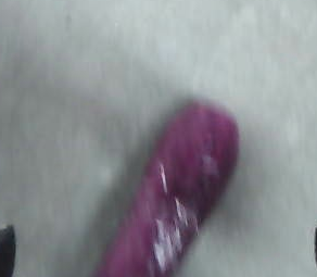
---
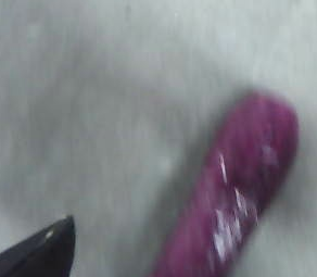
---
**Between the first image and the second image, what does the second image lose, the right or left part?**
Right

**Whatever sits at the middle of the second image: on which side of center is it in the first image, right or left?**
Left

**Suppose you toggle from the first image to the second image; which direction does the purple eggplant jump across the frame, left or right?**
Right

